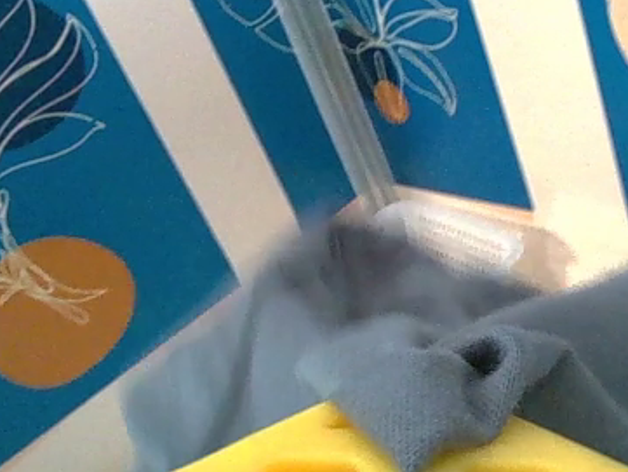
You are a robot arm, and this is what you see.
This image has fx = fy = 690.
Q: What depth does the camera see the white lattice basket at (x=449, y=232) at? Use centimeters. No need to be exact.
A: 86 cm
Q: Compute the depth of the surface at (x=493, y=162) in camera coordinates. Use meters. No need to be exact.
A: 0.76 m
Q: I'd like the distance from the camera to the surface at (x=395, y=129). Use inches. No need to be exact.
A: 35 in
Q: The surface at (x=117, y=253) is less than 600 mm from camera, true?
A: nope
